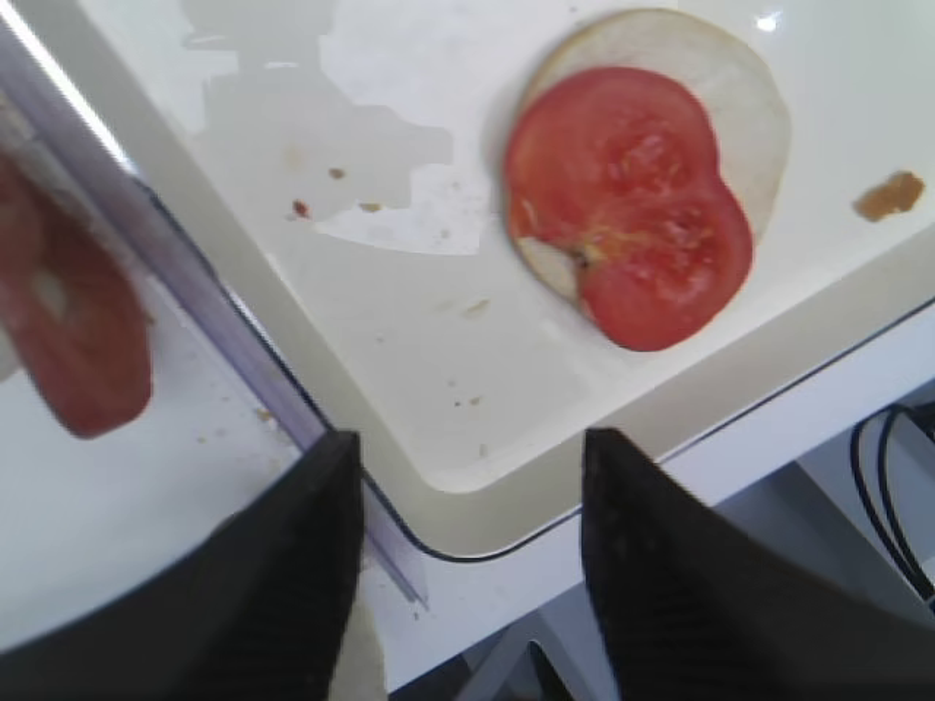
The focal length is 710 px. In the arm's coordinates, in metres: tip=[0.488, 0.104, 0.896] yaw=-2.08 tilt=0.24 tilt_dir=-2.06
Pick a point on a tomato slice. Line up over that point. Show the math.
Tomato slice: pixel (615, 183)
Where the gripper would land: (381, 278)
Gap right in the image ≈ 0.066 m
Gap up in the image ≈ 0.031 m
Image right, in the arm's axes = (cos(yaw), sin(yaw)) = (cos(-2.08), sin(-2.08)) = (-0.487, -0.873)
Image up, in the arm's axes = (-sin(yaw), cos(yaw)) = (0.873, -0.487)
Move = gap right * image right + gap up * image up = 0.066 * (-0.487, -0.873) + 0.031 * (0.873, -0.487) = (-0.005, -0.073) m
New position = tip + move = (0.488, 0.104) + (-0.005, -0.073) = (0.483, 0.031) m
Length of the move = sqrt((-0.005)^2 + (-0.073)^2) = 0.073 m
Lined up before moving (within 0.02 m)? 0.073 >= 0.02, so no
